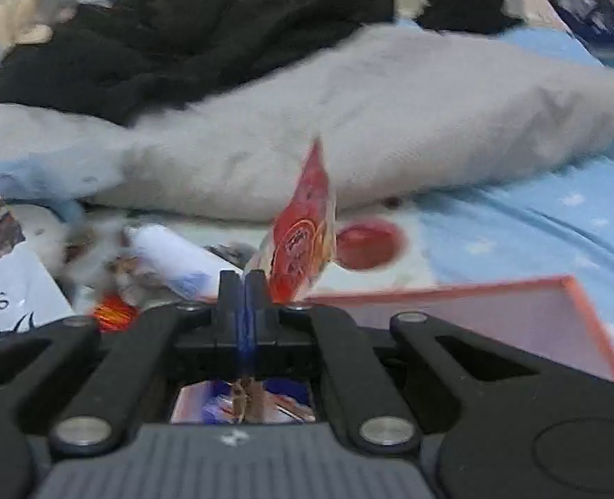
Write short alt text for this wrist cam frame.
A black robot gripper in front of a cluttered surface with wrappers, a pink-rimmed container and rumpled fabric behind.
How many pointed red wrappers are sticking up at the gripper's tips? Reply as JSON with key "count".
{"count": 1}
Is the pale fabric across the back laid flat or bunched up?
It's bunched up in a thick roll.
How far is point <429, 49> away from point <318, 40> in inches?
7.7 inches.
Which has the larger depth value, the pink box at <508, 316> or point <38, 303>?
The pink box at <508, 316>.
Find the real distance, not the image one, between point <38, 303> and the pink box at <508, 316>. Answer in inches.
15.5 inches.
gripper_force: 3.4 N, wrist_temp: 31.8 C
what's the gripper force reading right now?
3.4 N
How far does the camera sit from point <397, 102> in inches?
28.1 inches.
